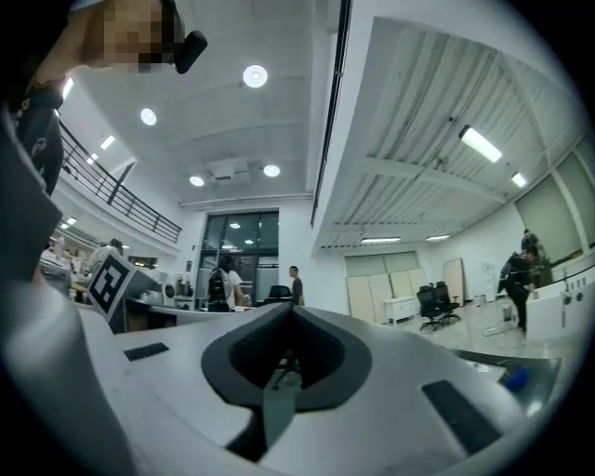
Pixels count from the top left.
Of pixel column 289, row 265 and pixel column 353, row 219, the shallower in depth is pixel column 353, row 219.
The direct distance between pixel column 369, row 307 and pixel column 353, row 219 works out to 3.04m.
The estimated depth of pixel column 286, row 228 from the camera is 4.97m.
